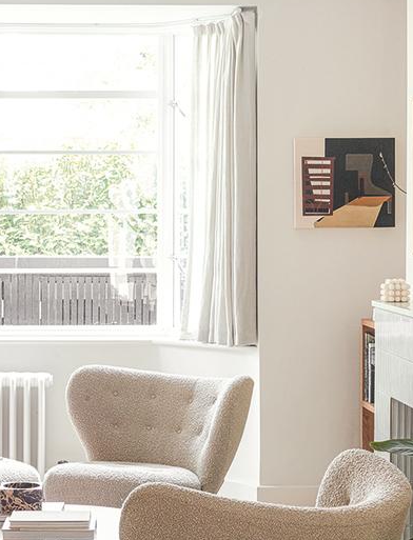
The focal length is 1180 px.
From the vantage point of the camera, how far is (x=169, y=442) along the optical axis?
5.14 m

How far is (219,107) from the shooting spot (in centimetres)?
590

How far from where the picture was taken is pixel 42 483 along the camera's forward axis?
16.7 ft

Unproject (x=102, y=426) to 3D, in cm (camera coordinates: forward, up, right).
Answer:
(521, -70, -46)

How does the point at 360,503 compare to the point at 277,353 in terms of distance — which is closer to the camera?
the point at 360,503

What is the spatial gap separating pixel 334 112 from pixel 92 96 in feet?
4.58

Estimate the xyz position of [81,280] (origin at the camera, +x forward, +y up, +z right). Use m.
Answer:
(6.43, -0.06, -0.69)

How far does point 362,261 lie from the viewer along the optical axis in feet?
19.3

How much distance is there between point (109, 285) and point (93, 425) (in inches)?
53.8

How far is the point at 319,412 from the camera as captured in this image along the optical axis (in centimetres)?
587

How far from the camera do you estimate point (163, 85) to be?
6.40 m

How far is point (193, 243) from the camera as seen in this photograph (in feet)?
20.1

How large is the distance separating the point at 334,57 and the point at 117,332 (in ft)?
6.07

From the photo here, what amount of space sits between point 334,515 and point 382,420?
1.81 meters

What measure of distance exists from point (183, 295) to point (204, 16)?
1444 mm

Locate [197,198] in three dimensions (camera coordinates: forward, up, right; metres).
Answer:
(6.11, 0.37, -0.05)

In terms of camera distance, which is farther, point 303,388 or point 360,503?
point 303,388

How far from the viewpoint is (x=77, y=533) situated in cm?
378

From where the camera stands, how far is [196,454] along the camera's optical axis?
502 centimetres

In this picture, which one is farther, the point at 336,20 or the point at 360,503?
the point at 336,20

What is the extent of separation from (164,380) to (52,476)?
0.74 meters
